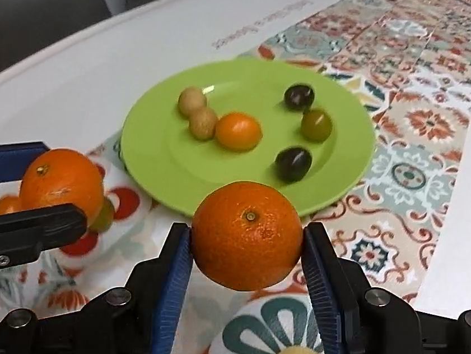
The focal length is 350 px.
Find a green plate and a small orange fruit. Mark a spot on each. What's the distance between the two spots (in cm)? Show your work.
Green plate: at (178, 168), depth ≈ 27.3 cm
Small orange fruit: at (60, 176), depth ≈ 12.9 cm
Gap in the image plane ≈ 2.5 cm
Depth gap = 27.3 - 12.9 = 14.4 cm
Straight-line distance = √(gap in the image plane² + depth gap²) = √(2.5² + 14.4²) = 14.6 cm
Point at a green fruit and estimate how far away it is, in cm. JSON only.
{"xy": [315, 123], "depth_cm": 29.1}
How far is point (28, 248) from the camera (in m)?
0.096
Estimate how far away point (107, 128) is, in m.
0.332
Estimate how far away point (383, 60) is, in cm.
44.1
